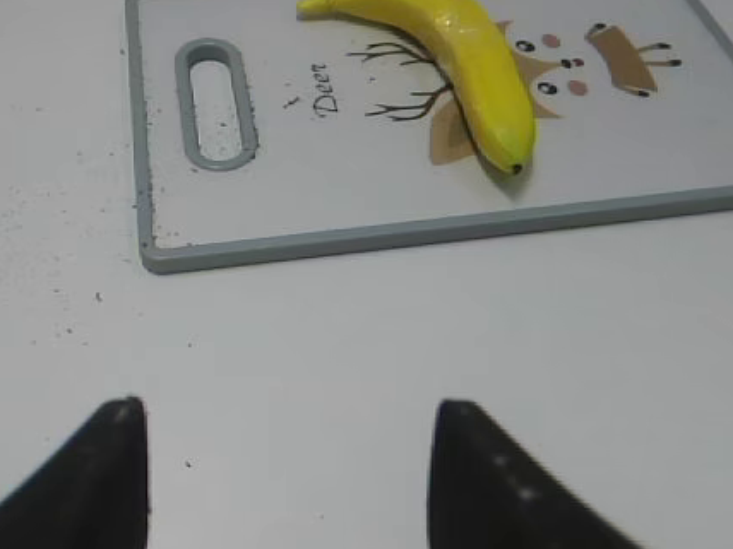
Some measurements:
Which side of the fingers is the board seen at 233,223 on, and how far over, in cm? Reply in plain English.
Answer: The TCP must translate sideways to align with the board seen at 233,223, by 2.4 centimetres left.
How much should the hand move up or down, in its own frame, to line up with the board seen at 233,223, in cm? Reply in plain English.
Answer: The up/down offset of the board seen at 233,223 from the tool axis, in the end effector's frame, is 7.0 centimetres down.
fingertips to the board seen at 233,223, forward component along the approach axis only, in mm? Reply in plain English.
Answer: The approach-axis offset between the TCP and the board seen at 233,223 is 307 millimetres.
